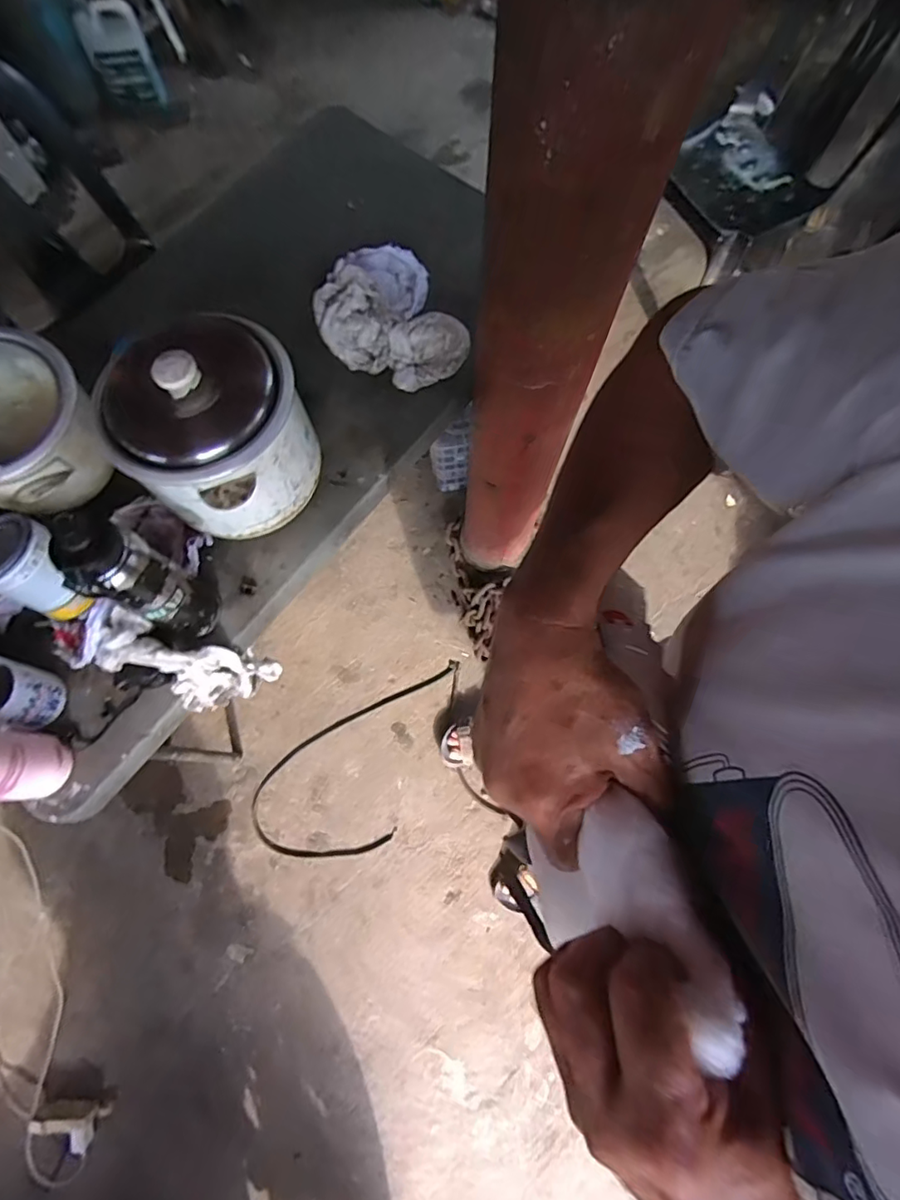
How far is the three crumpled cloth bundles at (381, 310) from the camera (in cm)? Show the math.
Opposite edges: (342, 256), (430, 386)
Physical size: about 26.1 cm
Apparent size = sqrt((430 - 342)^2 + (386 - 256)^2) = 157 px
Focal length: about 550 px
Depth = focal length * physical size / apparent size = 550 * 26.1 / 157 = 91.4 cm
